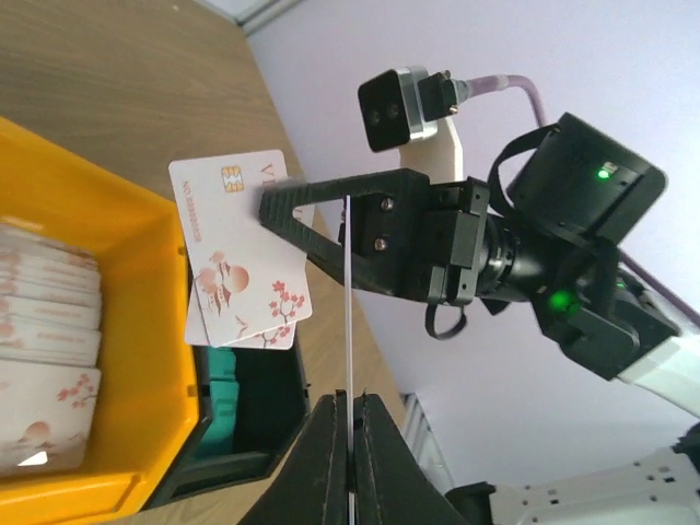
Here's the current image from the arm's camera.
Between the spot at (281,291) and the spot at (79,133), the more distant from the lens is the spot at (79,133).
Between the spot at (234,139) and the spot at (563,465), the more distant from the lens is the spot at (563,465).
Between the spot at (218,325) and the spot at (570,67), the more distant from the lens is the spot at (570,67).
